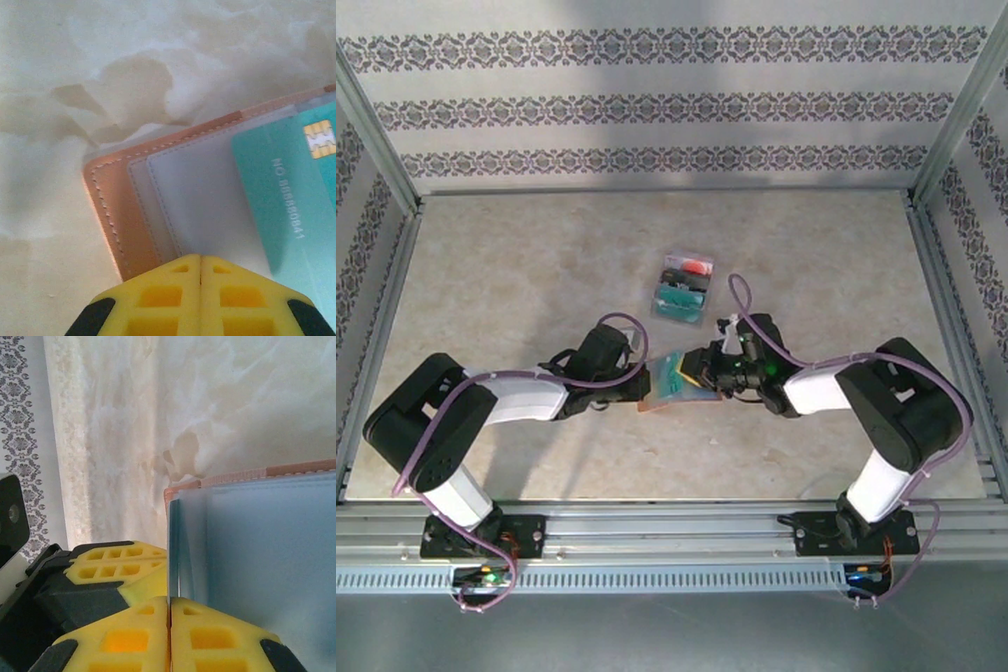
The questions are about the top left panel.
- What is the lateral distance, with direction, from the gripper tips to the card holder at (118,209)?
- 2.6 cm left.
- Determine, in the wrist camera frame, whether the TCP must shift up or down to point straight at the card holder at (118,209).
- Up.
